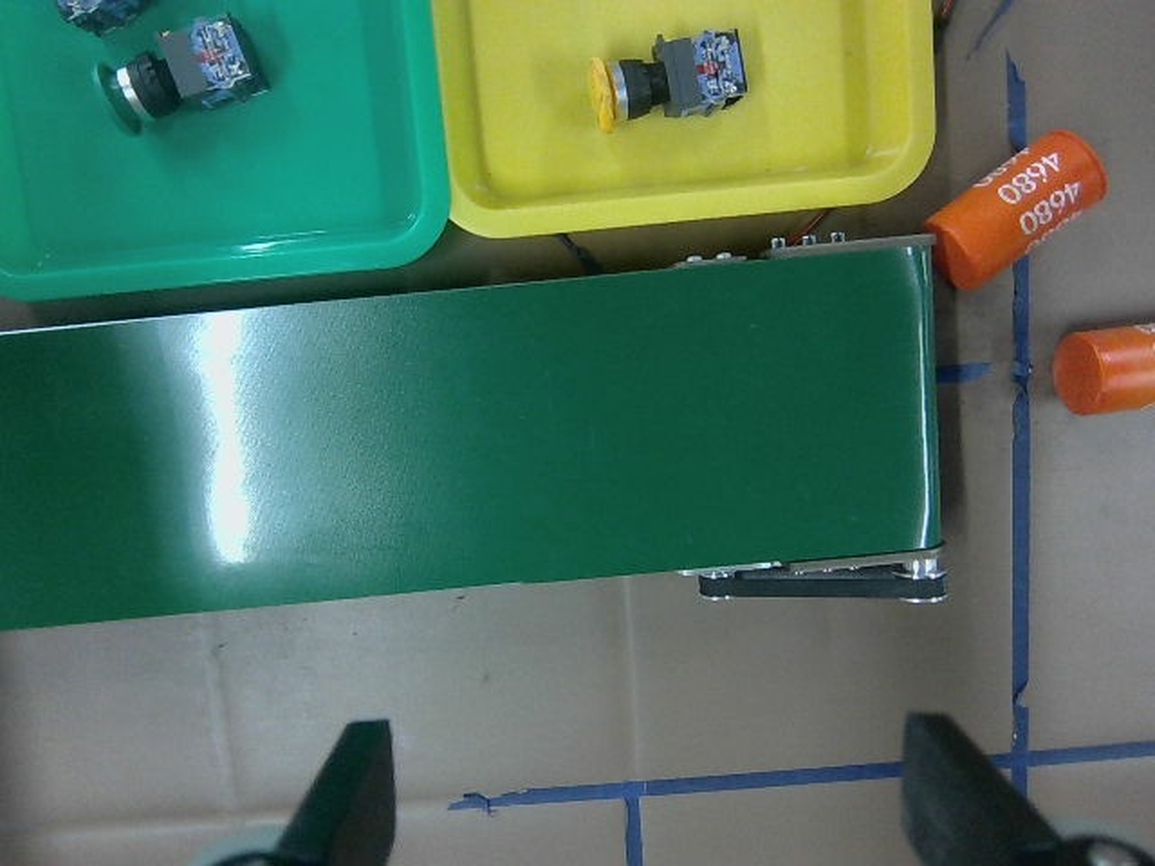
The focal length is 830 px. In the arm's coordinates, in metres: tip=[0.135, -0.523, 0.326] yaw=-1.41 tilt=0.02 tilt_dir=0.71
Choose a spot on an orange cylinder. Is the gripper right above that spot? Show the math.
Orange cylinder: pixel (1056, 179)
Spot straight below the gripper: (612, 511)
Error right in the picture ≈ 0.227 m
Error up in the picture ≈ 0.162 m
Picture right, in the arm's axes = (cos(yaw), sin(yaw)) = (cos(-1.41), sin(-1.41)) = (0.160, -0.987)
Picture up, in the arm's axes = (-sin(yaw), cos(yaw)) = (0.987, 0.160)
Move = error right × picture right + error up × picture up = 0.227 × (0.160, -0.987) + 0.162 × (0.987, 0.160) = (0.196, -0.198) m
New position = tip + move = (0.135, -0.523) + (0.196, -0.198) = (0.331, -0.721) m
Length of the move = √(0.196² + (-0.198)²) = 0.279 m
Lined up (within 0.02 m)? 0.279 ≥ 0.02, so no
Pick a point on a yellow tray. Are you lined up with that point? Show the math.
Yellow tray: pixel (832, 127)
Spot straight below the gripper: (612, 511)
Error right in the picture ≈ 0.125 m
Error up in the picture ≈ 0.200 m
Picture right, in the arm's axes = (cos(yaw), sin(yaw)) = (cos(-1.41), sin(-1.41)) = (0.160, -0.987)
Picture up, in the arm's axes = (-sin(yaw), cos(yaw)) = (0.987, 0.160)
Move = error right × picture right + error up × picture up = 0.125 × (0.160, -0.987) + 0.200 × (0.987, 0.160) = (0.217, -0.091) m
New position = tip + move = (0.135, -0.523) + (0.217, -0.091) = (0.352, -0.614) m
Length of the move = √(0.217² + (-0.091)²) = 0.235 m
Lined up (within 0.02 m)? 0.235 ≥ 0.02, so no
